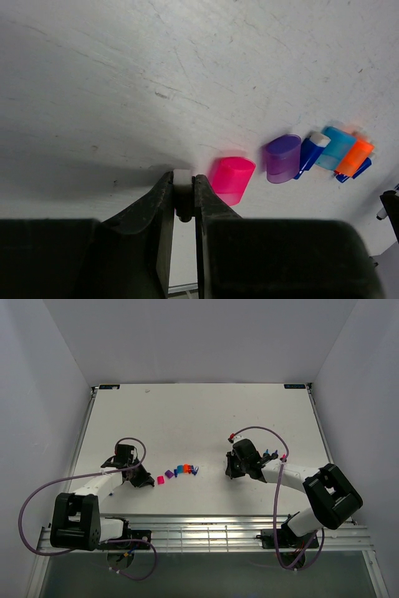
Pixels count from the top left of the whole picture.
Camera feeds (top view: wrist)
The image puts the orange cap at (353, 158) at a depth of 20 centimeters.
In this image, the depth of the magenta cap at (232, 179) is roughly 16 centimeters.
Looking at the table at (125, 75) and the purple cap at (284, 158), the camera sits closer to the table.
